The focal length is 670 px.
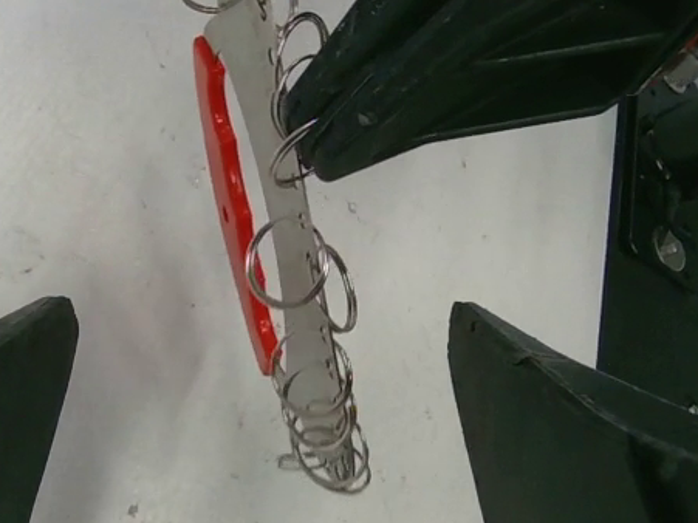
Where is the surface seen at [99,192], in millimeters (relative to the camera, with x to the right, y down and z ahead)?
(-103, -28, 266)

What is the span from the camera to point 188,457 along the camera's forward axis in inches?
10.06

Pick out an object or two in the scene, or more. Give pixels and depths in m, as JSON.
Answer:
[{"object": "flat silver-grey strip", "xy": [293, 222], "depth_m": 0.154}, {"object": "black rail", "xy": [652, 214], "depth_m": 0.468}]

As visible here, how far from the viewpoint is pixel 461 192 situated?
0.385 metres

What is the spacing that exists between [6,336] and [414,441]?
0.235m

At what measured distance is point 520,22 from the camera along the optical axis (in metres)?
0.124

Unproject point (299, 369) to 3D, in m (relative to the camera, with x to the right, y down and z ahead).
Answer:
(-0.013, 0.027, 0.172)

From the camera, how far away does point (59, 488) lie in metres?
0.227

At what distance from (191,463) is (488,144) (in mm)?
258

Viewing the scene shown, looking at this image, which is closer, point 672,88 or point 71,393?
point 71,393

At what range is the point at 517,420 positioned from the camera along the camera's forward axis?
4.21 inches

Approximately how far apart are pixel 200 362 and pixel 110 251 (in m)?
0.058

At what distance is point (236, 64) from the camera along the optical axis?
153mm

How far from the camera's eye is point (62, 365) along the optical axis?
0.134 m

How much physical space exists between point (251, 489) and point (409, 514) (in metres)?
0.078

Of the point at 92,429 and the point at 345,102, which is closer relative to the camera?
the point at 345,102

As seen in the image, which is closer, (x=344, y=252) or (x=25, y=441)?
(x=25, y=441)

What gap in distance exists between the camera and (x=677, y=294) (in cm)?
46.2
